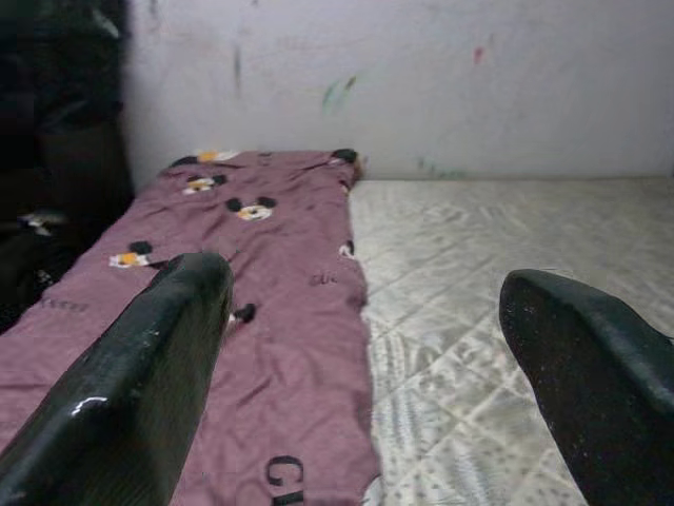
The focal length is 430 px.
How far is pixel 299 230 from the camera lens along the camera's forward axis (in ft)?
3.254

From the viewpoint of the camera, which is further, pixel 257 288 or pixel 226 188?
pixel 226 188

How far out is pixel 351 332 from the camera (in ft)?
2.215

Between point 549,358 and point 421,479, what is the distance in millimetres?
459

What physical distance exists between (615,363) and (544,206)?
1264 millimetres

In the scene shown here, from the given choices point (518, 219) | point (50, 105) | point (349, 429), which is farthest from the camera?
point (518, 219)

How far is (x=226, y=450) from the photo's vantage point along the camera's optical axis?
481 millimetres

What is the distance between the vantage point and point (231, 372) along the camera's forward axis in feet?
1.946

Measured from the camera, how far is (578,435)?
0.074 metres

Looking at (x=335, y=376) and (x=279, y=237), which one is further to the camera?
(x=279, y=237)

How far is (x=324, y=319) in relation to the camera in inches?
27.29

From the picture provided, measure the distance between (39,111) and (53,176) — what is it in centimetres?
15.6

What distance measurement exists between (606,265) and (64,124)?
123.5cm

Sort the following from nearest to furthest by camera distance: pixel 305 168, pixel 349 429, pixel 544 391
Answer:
pixel 544 391 → pixel 349 429 → pixel 305 168

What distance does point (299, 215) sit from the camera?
1062 mm

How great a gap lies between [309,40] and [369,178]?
0.448 meters

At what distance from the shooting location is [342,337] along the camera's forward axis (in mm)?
660

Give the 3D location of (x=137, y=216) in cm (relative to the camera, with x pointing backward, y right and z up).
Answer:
(-105.1, -49.8, 9.4)

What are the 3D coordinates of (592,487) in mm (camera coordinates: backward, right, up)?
(-71, 42, -38)

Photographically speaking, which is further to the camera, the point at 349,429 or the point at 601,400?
the point at 349,429

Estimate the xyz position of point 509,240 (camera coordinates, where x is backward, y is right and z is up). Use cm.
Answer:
(-100.4, 39.5, 3.2)

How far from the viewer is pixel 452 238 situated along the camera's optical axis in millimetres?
1014

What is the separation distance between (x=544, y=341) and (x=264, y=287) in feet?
2.406
